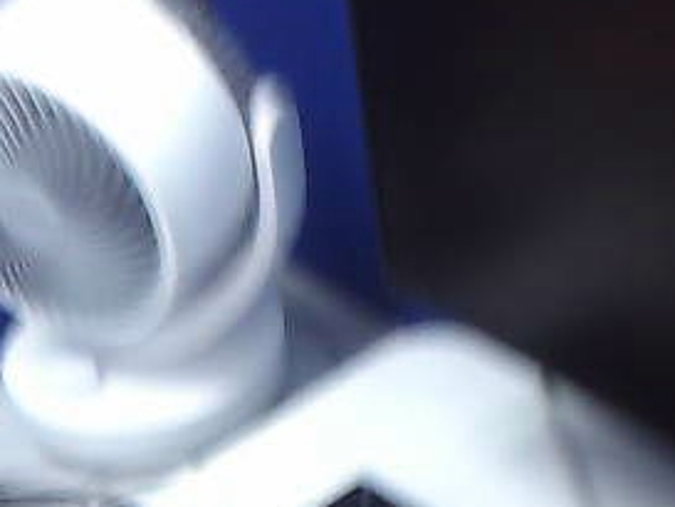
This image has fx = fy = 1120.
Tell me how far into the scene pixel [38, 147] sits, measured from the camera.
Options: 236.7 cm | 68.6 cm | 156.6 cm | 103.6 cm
68.6 cm
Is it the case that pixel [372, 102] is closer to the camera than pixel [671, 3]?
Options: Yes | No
No
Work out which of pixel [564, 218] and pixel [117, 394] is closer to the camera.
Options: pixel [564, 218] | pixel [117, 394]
pixel [564, 218]
